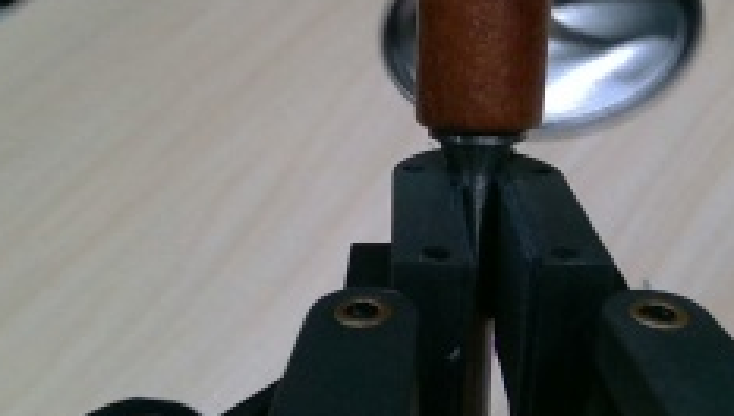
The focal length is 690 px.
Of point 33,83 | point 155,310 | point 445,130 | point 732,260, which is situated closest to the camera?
point 445,130

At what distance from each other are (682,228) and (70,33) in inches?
13.36

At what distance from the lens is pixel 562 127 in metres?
0.279

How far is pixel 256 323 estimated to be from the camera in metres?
0.265

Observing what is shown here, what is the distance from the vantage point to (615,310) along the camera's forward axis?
7.4 cm

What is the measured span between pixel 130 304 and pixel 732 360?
25.7 centimetres

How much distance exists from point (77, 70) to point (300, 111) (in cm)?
14.0

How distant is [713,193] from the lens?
24.7 centimetres

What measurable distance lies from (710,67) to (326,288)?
0.611 ft

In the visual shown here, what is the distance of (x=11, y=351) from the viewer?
28.6cm

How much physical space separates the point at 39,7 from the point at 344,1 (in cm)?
19.3

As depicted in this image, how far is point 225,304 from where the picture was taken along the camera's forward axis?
0.897 ft

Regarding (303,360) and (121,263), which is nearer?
(303,360)

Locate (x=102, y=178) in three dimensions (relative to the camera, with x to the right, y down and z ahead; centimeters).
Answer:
(-12.2, -1.4, 33.0)

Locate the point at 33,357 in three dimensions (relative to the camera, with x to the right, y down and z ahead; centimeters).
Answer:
(-13.1, 5.9, 28.1)

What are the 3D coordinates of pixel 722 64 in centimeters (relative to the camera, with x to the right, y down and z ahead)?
(15.2, -6.1, 27.9)

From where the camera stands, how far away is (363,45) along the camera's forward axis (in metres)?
0.338

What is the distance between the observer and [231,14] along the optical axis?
1.236 feet

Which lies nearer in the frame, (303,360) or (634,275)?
(303,360)

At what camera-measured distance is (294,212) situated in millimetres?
290

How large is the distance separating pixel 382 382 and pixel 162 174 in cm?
27.5

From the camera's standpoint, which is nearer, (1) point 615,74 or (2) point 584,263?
(2) point 584,263

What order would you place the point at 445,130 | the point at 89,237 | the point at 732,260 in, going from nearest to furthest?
1. the point at 445,130
2. the point at 732,260
3. the point at 89,237
